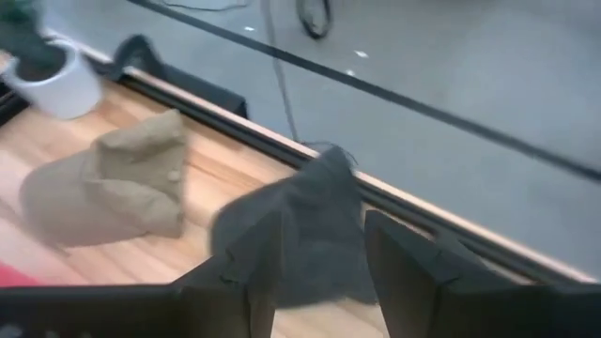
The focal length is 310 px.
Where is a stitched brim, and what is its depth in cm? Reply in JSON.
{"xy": [69, 220], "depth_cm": 37.0}
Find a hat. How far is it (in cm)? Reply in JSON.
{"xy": [100, 197], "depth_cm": 35.7}
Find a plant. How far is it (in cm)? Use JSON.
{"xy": [40, 56], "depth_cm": 41.3}
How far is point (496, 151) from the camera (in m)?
1.50
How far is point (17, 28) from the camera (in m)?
0.36
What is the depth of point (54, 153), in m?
0.45
